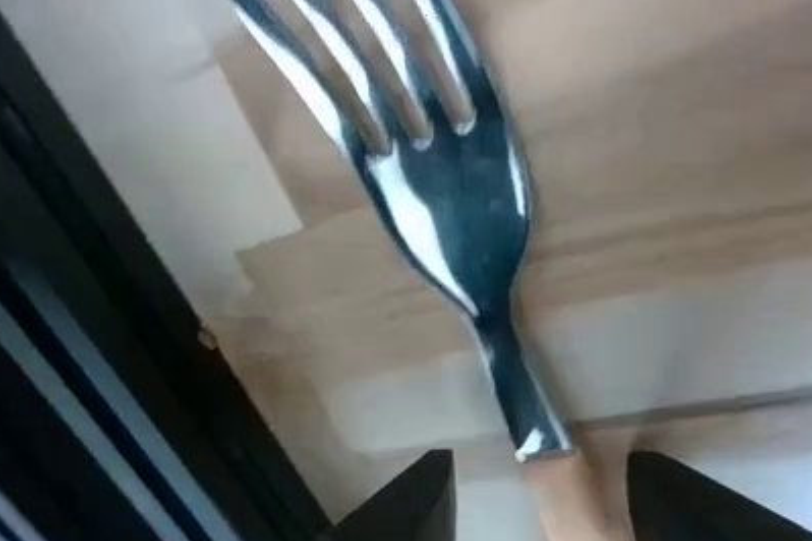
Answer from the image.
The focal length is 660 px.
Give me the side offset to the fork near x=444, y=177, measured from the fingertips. 15 millimeters to the left
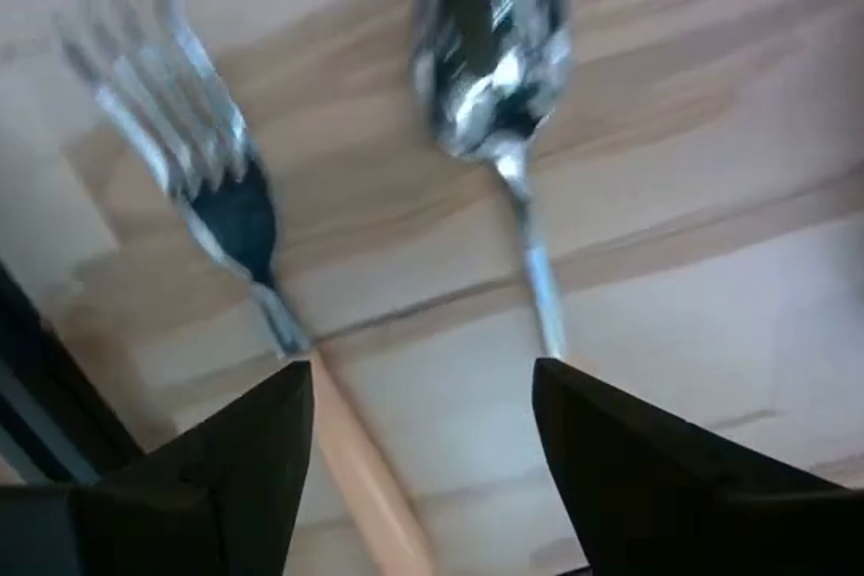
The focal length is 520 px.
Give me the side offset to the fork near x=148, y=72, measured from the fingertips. 63 millimeters to the left
